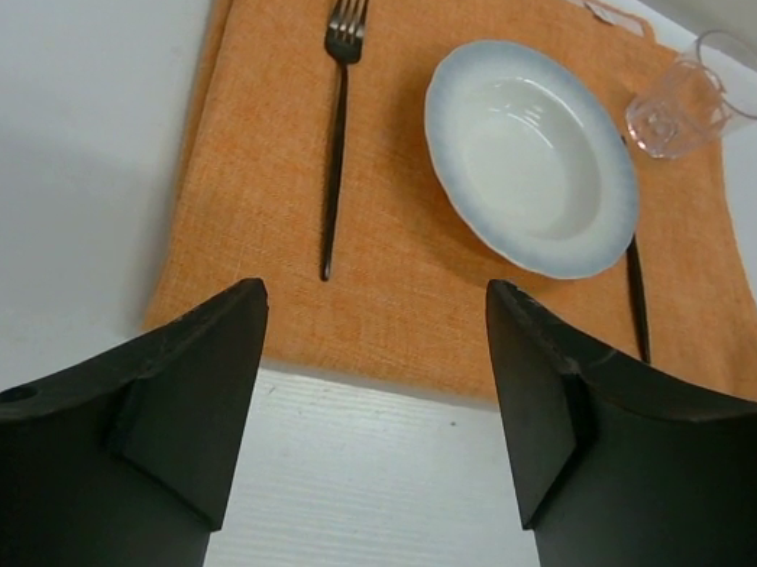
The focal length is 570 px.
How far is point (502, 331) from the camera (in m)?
0.13
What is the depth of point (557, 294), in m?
0.39
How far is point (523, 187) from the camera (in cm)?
40.5
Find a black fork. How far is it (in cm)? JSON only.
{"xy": [349, 15], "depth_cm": 39.0}
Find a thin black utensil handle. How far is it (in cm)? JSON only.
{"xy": [333, 188], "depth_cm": 33.5}
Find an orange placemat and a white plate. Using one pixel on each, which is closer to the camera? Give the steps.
Orange placemat: pixel (397, 316), depth ≈ 32.0 cm
White plate: pixel (529, 155), depth ≈ 41.8 cm
Comparison: 32.0 < 41.8
Closer to the camera: orange placemat
